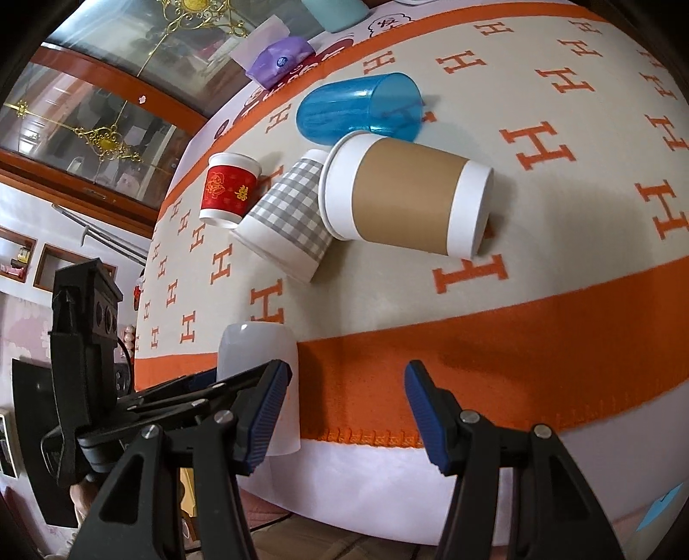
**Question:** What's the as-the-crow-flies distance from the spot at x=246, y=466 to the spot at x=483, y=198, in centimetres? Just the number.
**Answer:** 13.8

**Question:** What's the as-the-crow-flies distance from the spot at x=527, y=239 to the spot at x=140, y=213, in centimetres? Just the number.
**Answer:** 152.9

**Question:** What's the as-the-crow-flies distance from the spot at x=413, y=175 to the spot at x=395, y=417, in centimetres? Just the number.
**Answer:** 13.6

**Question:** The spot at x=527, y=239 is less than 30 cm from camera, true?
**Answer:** Yes.

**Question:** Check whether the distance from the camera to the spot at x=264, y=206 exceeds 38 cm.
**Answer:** No.

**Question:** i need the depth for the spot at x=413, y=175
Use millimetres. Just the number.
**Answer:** 113

